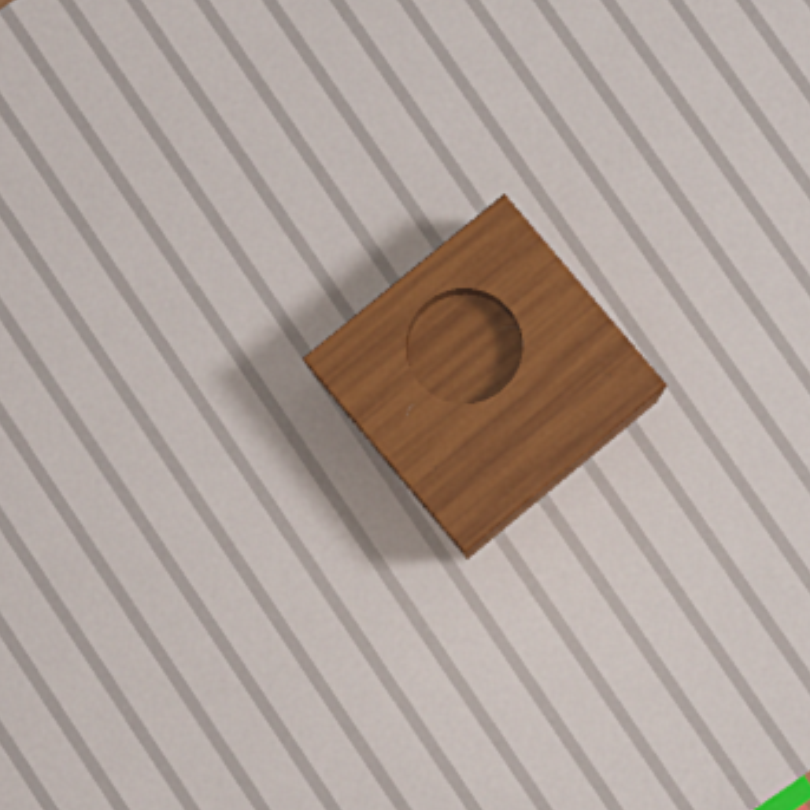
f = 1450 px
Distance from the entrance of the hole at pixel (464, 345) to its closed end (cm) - 0.7 cm
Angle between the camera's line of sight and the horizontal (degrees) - 80°
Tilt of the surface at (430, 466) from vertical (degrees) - 90°
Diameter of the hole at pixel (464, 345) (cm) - 3.0 cm
